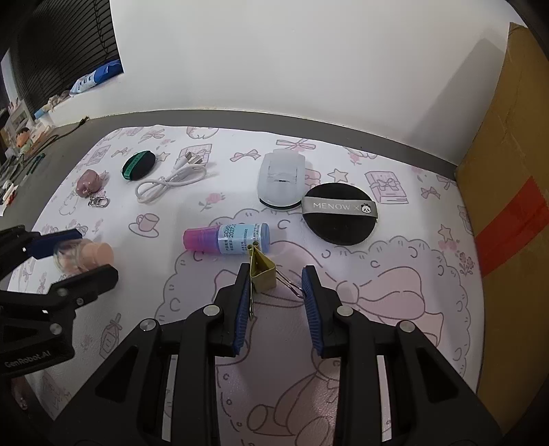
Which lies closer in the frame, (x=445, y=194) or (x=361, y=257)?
(x=361, y=257)

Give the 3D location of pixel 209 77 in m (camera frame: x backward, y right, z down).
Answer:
(-0.228, -0.088, -0.187)

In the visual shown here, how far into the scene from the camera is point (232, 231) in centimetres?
12.7

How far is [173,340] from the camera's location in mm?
62

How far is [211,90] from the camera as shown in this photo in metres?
0.24

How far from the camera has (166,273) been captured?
0.426ft

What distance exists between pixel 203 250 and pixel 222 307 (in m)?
0.06

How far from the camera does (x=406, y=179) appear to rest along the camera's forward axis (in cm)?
18.3

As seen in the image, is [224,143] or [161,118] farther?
[161,118]

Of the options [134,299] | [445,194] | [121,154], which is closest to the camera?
[134,299]

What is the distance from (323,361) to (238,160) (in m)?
0.18

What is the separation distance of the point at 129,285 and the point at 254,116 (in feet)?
0.77

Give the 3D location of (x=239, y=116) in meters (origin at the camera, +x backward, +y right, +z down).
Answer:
(-0.250, -0.047, -0.131)

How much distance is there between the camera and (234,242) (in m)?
0.12

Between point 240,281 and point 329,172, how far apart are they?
0.434 feet

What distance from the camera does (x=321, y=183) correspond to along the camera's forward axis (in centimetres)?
17.8

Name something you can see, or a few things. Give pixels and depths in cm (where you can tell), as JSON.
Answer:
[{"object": "gold binder clip", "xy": [263, 271], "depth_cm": 12.5}, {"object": "white case", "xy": [281, 182], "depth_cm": 16.3}, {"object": "cardboard box", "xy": [508, 206]}, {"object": "black MENOW puff", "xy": [340, 213], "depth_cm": 14.1}]

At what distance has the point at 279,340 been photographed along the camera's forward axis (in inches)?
4.21
